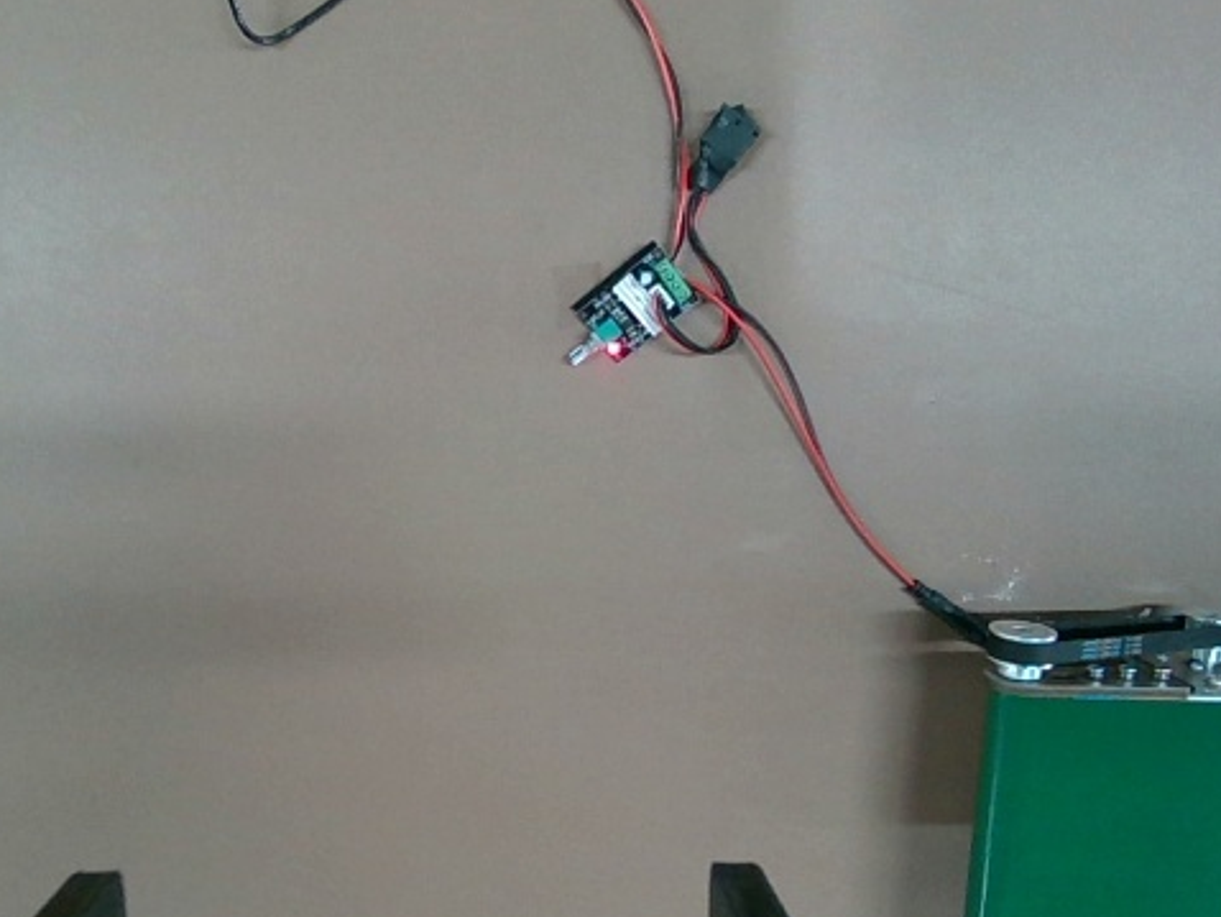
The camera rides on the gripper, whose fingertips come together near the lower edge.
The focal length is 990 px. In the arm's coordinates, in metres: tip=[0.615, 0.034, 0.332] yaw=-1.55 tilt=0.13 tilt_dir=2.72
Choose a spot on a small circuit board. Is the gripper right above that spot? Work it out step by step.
Small circuit board: at (639, 302)
Going straight down, the gripper lands at: (503, 502)
Offset right in the picture ≈ 0.066 m
Offset up in the picture ≈ 0.097 m
Picture right, in the arm's axes = (cos(yaw), sin(yaw)) = (cos(-1.55), sin(-1.55)) = (0.021, -1.000)
Picture up, in the arm's axes = (-sin(yaw), cos(yaw)) = (1.000, 0.021)
Move = offset right × picture right + offset up × picture up = 0.066 × (0.021, -1.000) + 0.097 × (1.000, 0.021) = (0.098, -0.064) m
Target = tip + move = (0.615, 0.034) + (0.098, -0.064) = (0.713, -0.030) m
Length of the move = √(0.098² + (-0.064)²) = 0.117 m
Lined up (within 0.02 m)? 0.117 ≥ 0.02, so no
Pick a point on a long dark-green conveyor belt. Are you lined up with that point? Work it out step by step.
Long dark-green conveyor belt: at (1145, 841)
Going straight down, the gripper lands at: (503, 502)
Offset right in the picture ≈ 0.293 m
Offset up in the picture ≈ -0.148 m
Picture right, in the arm's axes = (cos(yaw), sin(yaw)) = (cos(-1.55), sin(-1.55)) = (0.021, -1.000)
Picture up, in the arm's axes = (-sin(yaw), cos(yaw)) = (1.000, 0.021)
Move = offset right × picture right + offset up × picture up = 0.293 × (0.021, -1.000) + (-0.148) × (1.000, 0.021) = (-0.142, -0.296) m
Target = tip + move = (0.615, 0.034) + (-0.142, -0.296) = (0.473, -0.262) m
Length of the move = √((-0.142)² + (-0.296)²) = 0.328 m
Lined up (within 0.02 m)? 0.328 ≥ 0.02, so no
